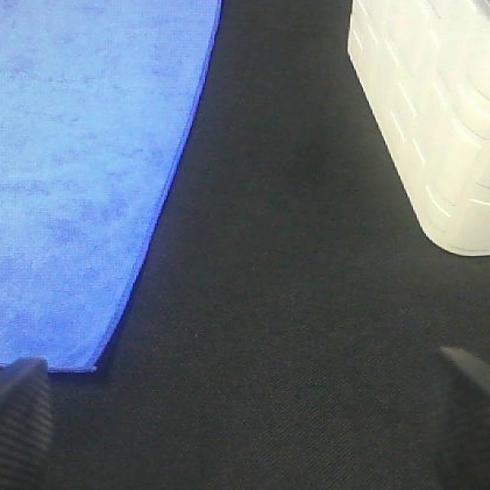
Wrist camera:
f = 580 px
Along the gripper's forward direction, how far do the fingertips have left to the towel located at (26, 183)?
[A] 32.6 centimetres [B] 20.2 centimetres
[A]
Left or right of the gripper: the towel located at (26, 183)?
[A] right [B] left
[B]
